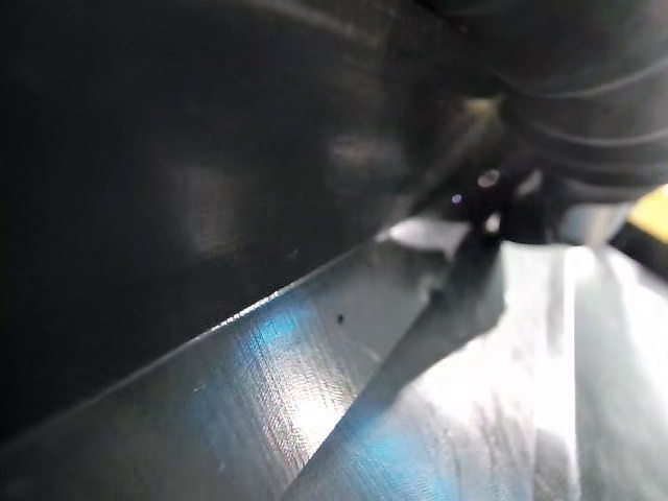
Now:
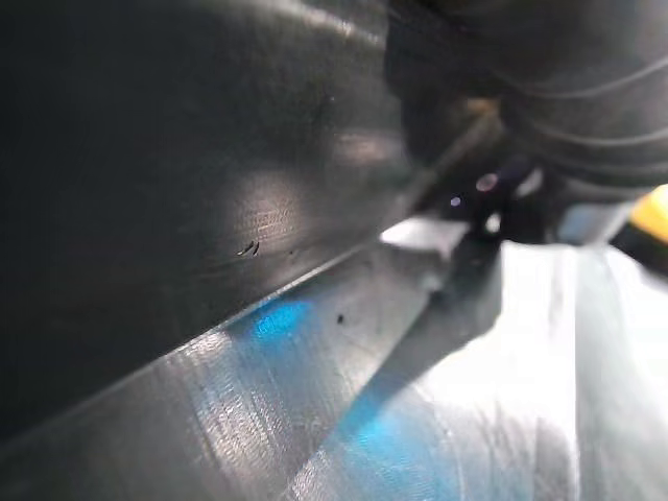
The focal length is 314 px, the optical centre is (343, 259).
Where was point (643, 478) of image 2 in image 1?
moved
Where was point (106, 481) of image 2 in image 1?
on the gripper
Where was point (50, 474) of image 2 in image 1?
on the gripper
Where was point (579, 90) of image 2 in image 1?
on the gripper
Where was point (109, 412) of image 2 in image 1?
on the gripper
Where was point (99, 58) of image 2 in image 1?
on the gripper
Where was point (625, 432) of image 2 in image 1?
moved
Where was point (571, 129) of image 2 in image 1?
on the gripper
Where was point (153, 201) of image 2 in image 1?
on the gripper
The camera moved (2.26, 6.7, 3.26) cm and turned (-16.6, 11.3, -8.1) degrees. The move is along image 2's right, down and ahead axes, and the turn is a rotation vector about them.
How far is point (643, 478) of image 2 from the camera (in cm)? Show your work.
Match in image 1: it moved, so can't triangulate
Depth by eye ≈ 8.0 cm
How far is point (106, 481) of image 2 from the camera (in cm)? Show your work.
Match in image 1: it moves with the camera, so can't triangulate
Depth by eye ≈ 4.3 cm
